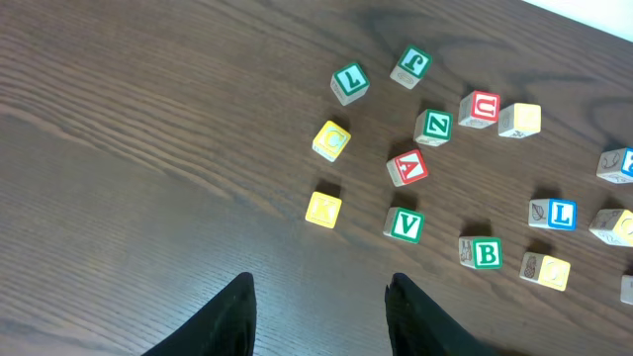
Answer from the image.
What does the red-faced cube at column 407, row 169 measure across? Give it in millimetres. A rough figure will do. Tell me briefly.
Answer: The red-faced cube at column 407, row 169: about 38 mm.
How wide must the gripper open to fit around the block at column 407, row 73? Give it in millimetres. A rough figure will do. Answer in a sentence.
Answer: My estimate is 30 mm.
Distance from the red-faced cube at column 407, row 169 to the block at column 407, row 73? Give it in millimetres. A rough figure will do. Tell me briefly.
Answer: roughly 105 mm
